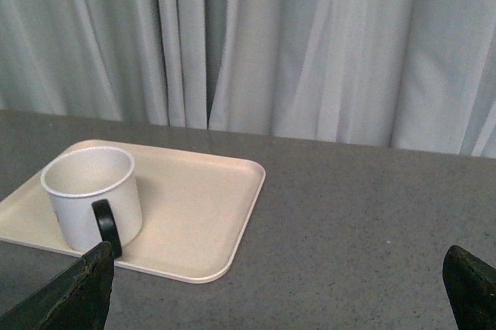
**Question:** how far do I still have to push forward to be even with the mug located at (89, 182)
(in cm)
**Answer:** Something like 30.4 centimetres.

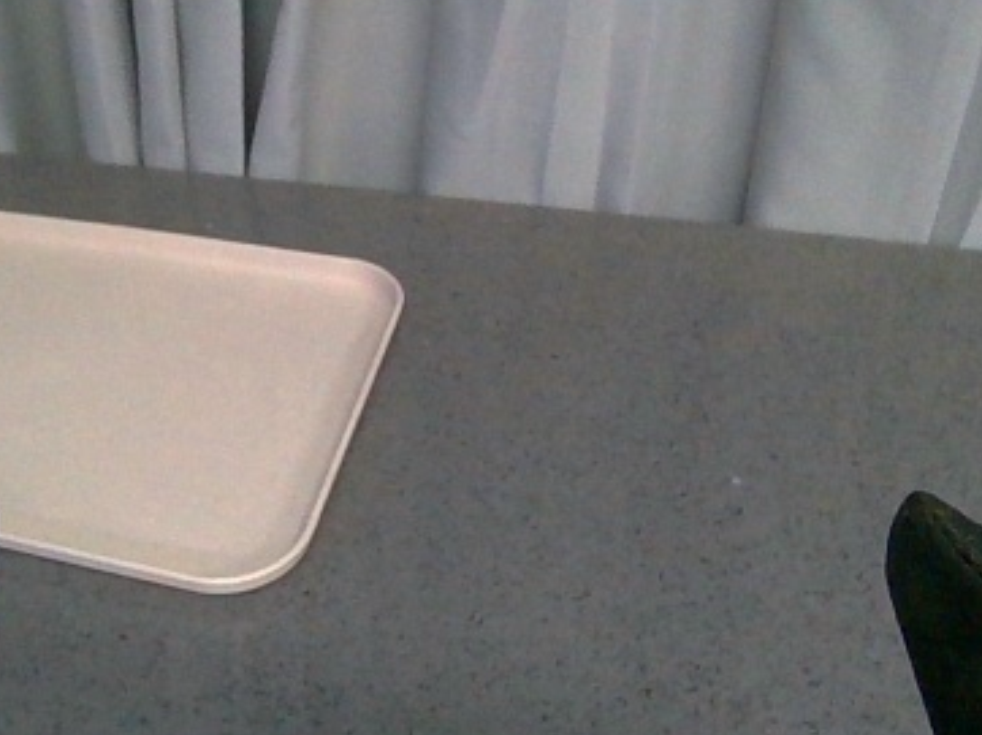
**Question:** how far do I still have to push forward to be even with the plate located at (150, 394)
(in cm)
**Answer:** Something like 32.5 centimetres.

